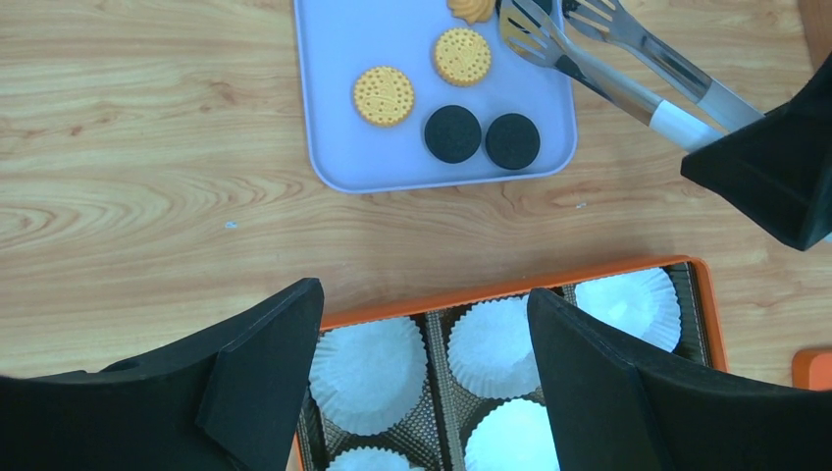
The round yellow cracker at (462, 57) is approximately 4.9 cm in width.
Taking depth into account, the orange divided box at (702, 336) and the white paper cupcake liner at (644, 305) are 4.9 cm apart.
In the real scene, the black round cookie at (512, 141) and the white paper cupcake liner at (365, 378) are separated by 22.3 cm, point to point.
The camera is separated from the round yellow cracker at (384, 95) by 33.7 cm.
